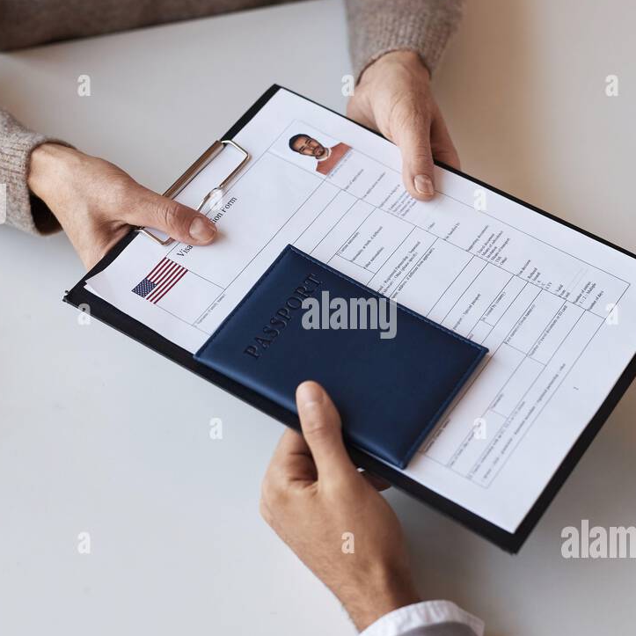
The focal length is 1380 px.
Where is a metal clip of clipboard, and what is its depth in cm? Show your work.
Position in the image: (193, 174)
Edge pixels: (148, 236), (237, 144)
Size in pixels = √((237 − 148)² + (236 − 144)²) = 128 px
True size ≈ 8.0 cm
Distance from the camera = focal length × true size / size in pixels = 1380 × 8.0 / 128 = 86.2 cm
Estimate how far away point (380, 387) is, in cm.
77.0
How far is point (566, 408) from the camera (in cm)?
76.9
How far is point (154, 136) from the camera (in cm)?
97.4
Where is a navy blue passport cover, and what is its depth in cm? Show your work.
Position in the image: (344, 358)
Edge pixels: (231, 312), (451, 399)
Size in pixels = √((451 − 231)² + (399 − 312)²) = 237 px
True size ≈ 13.3 cm
Distance from the camera = focal length × true size / size in pixels = 1380 × 13.3 / 237 = 77.4 cm
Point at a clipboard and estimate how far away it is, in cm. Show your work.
Position in the image: (356, 456)
Edge pixels: (113, 250), (594, 433)
Size in pixels = √((594 − 113)² + (433 − 250)²) = 515 px
True size ≈ 28.9 cm
Distance from the camera = focal length × true size / size in pixels = 1380 × 28.9 / 515 = 77.4 cm
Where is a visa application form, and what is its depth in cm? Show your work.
Position in the image: (421, 269)
Edge pixels: (188, 186), (618, 379)
Size in pixels = √((618 − 188)² + (379 − 186)²) = 471 px
True size ≈ 27.8 cm
Distance from the camera = focal length × true size / size in pixels = 1380 × 27.8 / 471 = 81.5 cm
